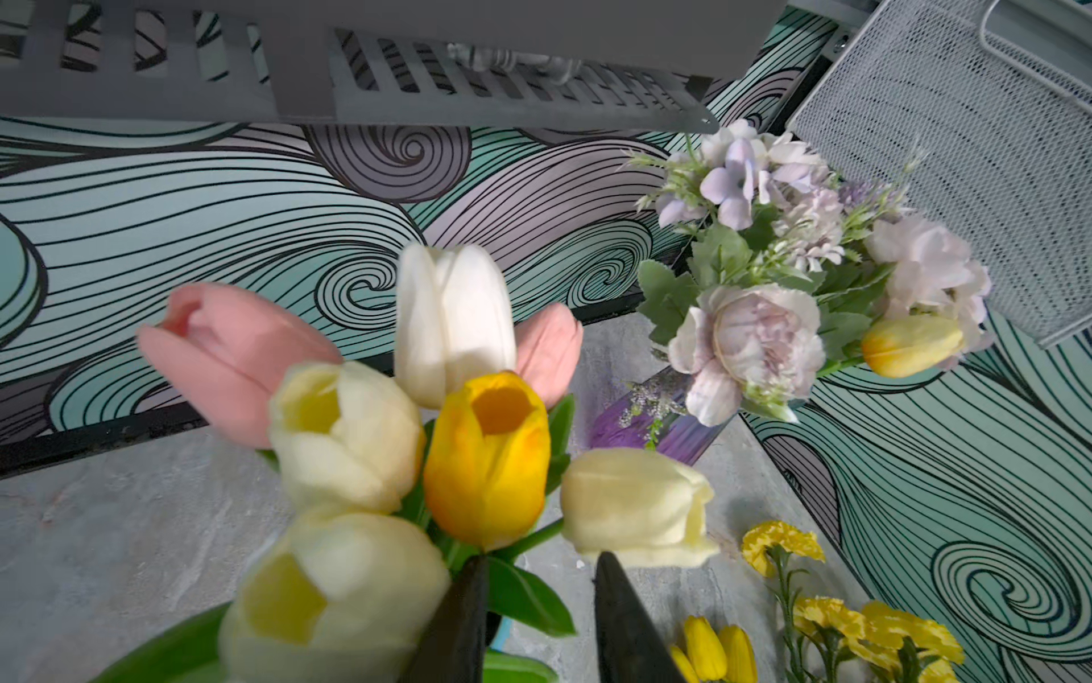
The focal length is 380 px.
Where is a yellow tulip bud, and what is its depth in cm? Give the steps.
Pixel: (904, 345)
Opposite edges: (908, 317), (916, 372)
Apparent size = √((916 - 908)² + (372 - 317)²) = 56 px
Actual size ≈ 3.1 cm
Depth = focal length × actual size / apparent size = 380 × 3.1 / 56 = 21.0 cm
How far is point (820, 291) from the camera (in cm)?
25.2
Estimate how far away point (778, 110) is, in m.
0.454
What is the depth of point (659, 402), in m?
0.224
